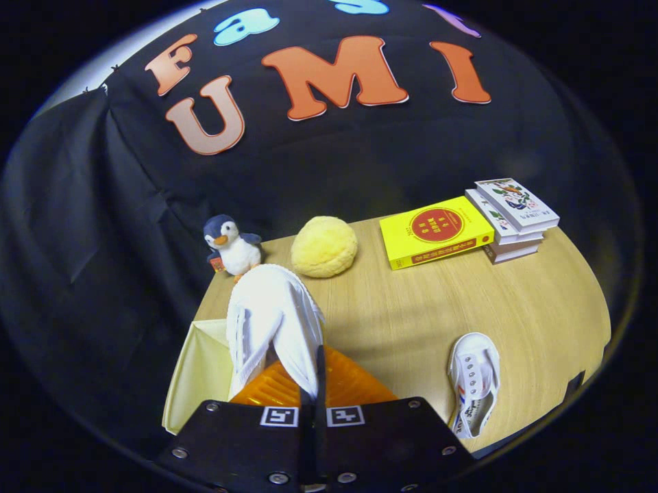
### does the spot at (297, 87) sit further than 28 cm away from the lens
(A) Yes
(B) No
(A) Yes

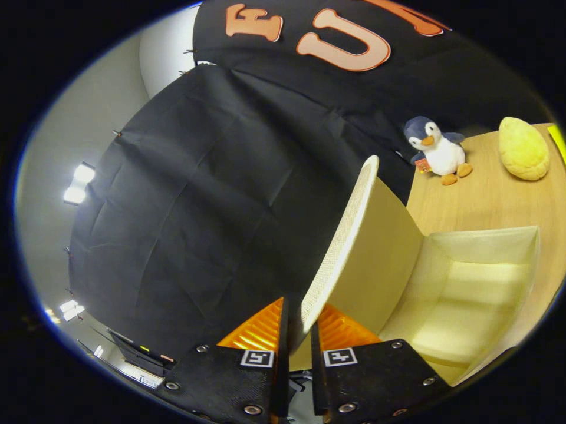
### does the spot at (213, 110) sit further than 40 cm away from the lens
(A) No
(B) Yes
(B) Yes

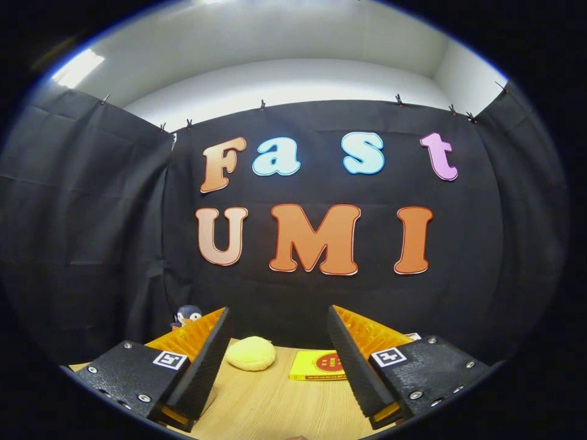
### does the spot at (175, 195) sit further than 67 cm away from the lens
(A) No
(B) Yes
(B) Yes

